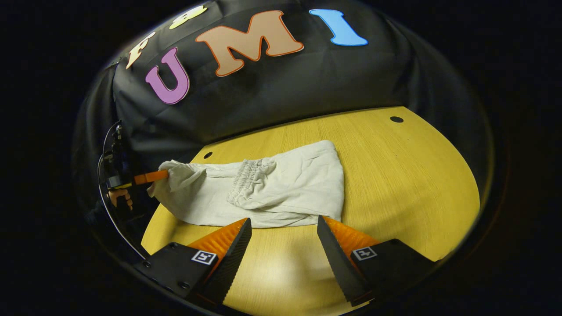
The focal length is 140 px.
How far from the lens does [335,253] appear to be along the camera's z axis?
0.246ft

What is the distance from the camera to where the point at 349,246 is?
3.00 inches

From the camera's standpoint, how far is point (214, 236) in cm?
9.1

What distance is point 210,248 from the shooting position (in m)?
0.073

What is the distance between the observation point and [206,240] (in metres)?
0.083

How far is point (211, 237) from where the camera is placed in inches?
3.52
